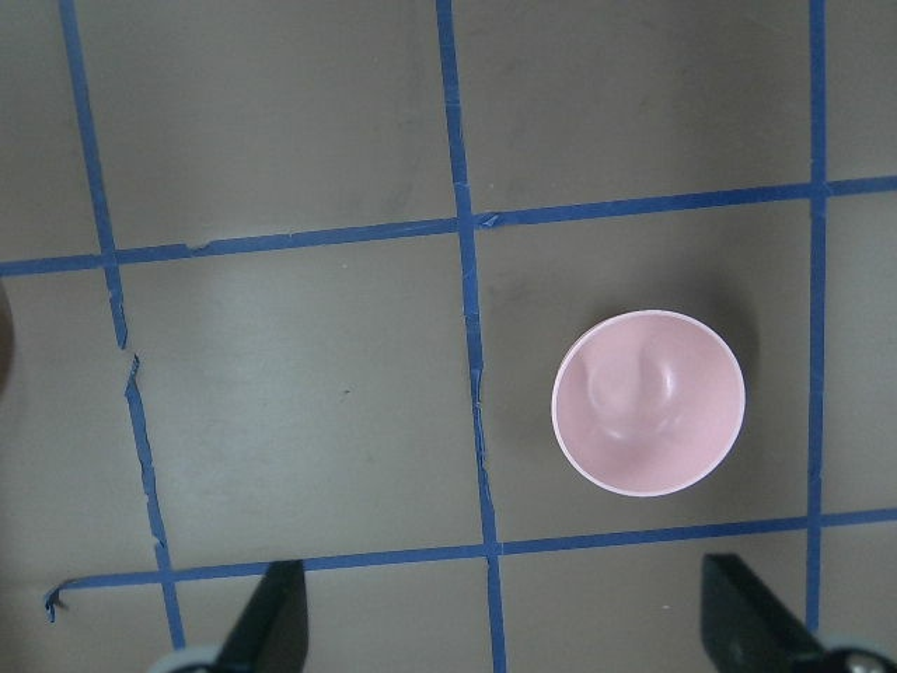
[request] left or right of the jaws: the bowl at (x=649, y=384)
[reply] From what I can see, right.
